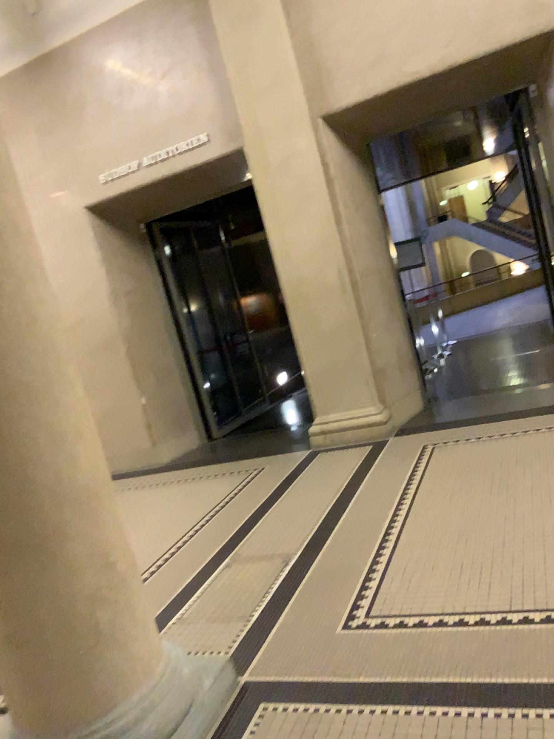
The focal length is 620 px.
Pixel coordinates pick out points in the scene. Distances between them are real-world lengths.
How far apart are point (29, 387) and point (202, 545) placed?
7.26ft

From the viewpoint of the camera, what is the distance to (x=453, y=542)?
3.01 metres

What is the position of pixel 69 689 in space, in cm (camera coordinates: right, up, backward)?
(-65, -104, -195)

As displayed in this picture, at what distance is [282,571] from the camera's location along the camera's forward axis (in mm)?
3186

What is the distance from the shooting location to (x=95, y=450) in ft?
6.77

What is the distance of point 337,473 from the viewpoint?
4.53 metres

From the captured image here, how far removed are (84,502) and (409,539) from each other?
1.83 m

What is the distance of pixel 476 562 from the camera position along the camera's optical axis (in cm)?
276

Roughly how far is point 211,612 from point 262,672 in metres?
0.64

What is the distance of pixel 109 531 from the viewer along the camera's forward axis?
206 centimetres

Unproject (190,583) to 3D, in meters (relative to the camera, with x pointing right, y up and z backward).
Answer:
(-0.46, -1.19, -3.30)

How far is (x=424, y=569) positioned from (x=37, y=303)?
2036mm

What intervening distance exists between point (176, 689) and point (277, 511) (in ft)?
6.66

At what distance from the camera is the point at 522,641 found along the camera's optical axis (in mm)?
2172

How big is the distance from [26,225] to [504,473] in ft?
9.80

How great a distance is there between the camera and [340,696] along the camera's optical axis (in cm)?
213

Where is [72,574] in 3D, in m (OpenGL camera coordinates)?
(-0.63, -0.66, -1.93)

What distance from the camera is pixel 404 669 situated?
218 cm
